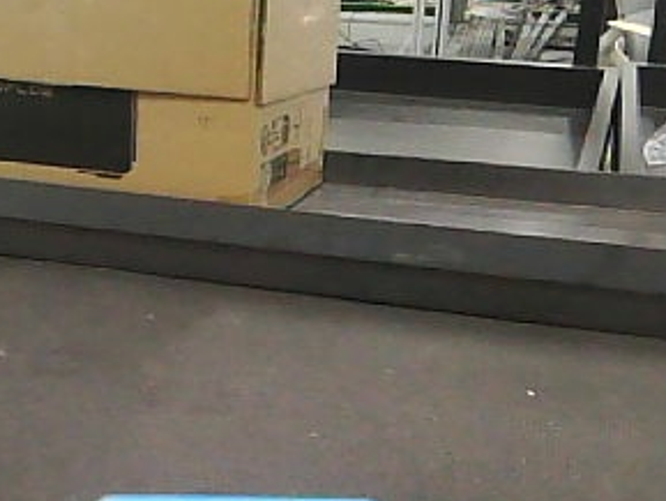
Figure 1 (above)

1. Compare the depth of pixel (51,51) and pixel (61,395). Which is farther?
Pixel (51,51)
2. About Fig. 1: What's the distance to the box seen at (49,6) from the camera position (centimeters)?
Approx. 95.8 cm
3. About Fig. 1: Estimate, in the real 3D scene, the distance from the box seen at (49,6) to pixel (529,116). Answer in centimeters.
Approx. 87.1 cm
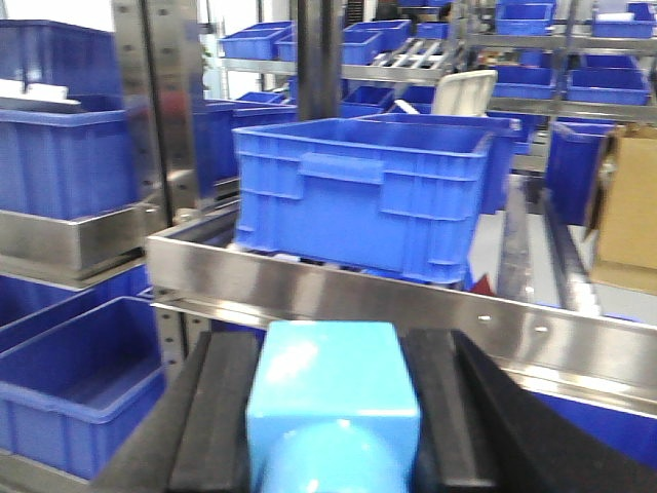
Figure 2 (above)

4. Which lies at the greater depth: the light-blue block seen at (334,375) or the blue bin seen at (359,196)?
The blue bin
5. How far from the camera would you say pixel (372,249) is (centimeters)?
Approx. 64.6 cm
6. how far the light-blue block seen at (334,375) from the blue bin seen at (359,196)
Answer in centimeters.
Approx. 54.2 cm
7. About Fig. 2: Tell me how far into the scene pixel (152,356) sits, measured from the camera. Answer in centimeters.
Approx. 153.9 cm
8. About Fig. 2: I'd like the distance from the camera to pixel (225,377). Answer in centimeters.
Approx. 9.7 cm
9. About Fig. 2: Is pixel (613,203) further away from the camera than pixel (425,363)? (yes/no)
Yes
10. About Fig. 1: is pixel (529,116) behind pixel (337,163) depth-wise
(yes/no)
Yes
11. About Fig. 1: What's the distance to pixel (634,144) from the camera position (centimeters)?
Approx. 146.6 cm
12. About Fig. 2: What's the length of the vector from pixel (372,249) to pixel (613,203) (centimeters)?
Approx. 30.4 cm
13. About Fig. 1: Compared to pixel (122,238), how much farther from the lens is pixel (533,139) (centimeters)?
Approx. 57.2 cm
